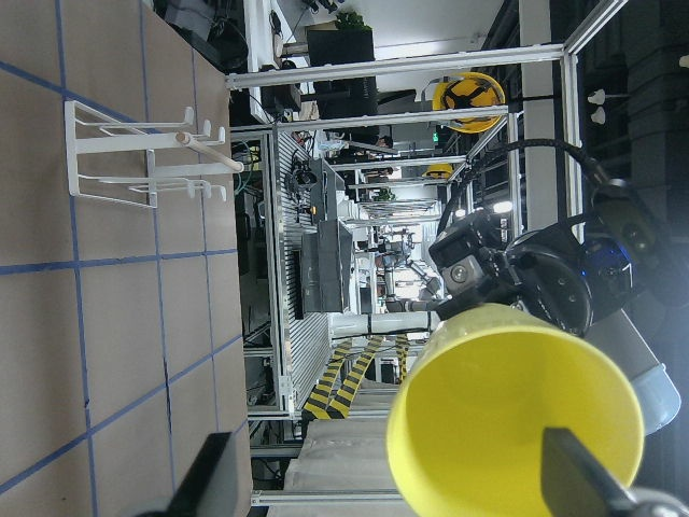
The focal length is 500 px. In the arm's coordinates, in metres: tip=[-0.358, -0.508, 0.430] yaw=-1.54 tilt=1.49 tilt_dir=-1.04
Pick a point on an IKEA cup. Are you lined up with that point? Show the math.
IKEA cup: at (517, 421)
Going straight down, the gripper lands at: (386, 439)
Gap right in the picture ≈ 0.059 m
Gap up in the picture ≈ 0.008 m
Picture right, in the arm's axes = (cos(yaw), sin(yaw)) = (cos(-1.54), sin(-1.54)) = (0.031, -1.000)
Picture up, in the arm's axes = (-sin(yaw), cos(yaw)) = (1.000, 0.031)
Move = gap right * picture right + gap up * picture up = 0.059 * (0.031, -1.000) + 0.008 * (1.000, 0.031) = (0.010, -0.059) m
Goal = tip + move = (-0.358, -0.508) + (0.010, -0.059) = (-0.348, -0.567) m
Length of the move = sqrt(0.010^2 + (-0.059)^2) = 0.060 m
Lined up (within 0.02 m)? 0.060 >= 0.02, so no
